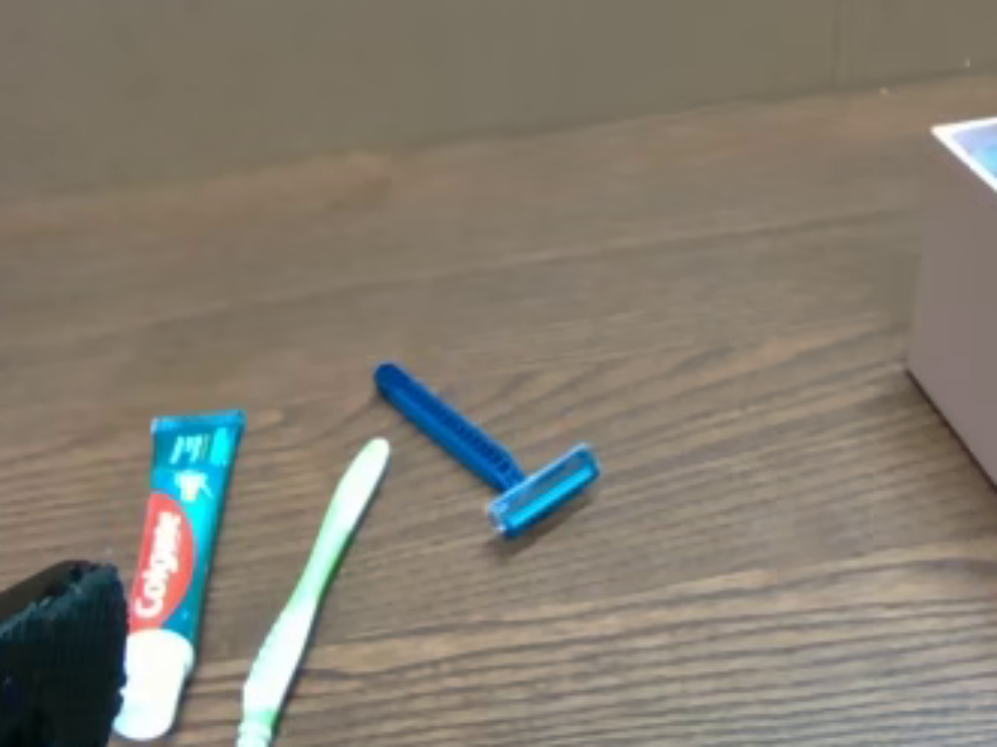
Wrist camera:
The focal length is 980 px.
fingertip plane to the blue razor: 7.4 inches
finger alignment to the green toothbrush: 3.6 inches to the left, 6.2 inches down
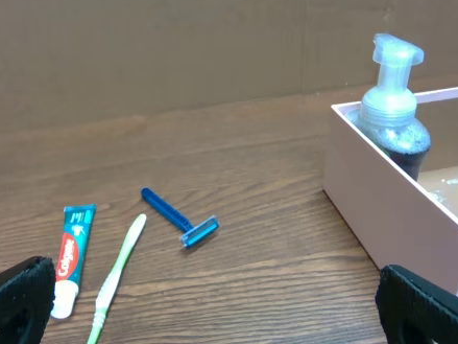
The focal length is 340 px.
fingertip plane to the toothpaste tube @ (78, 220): 8.7 inches
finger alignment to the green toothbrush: 3.6 inches to the left, 6.3 inches down
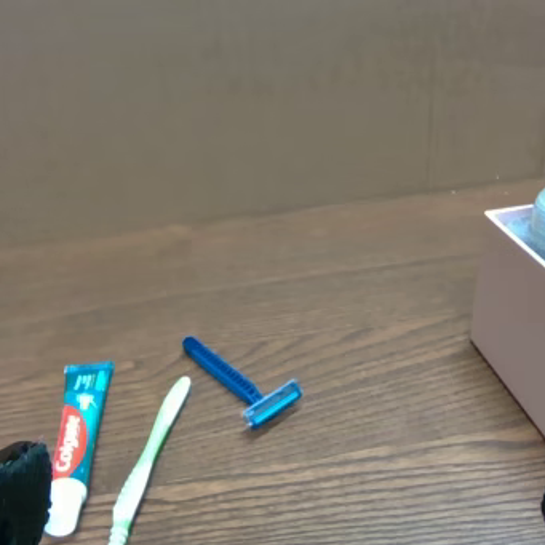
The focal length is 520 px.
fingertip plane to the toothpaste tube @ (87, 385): 8.7 inches
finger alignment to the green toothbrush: 3.6 inches to the left, 6.2 inches down
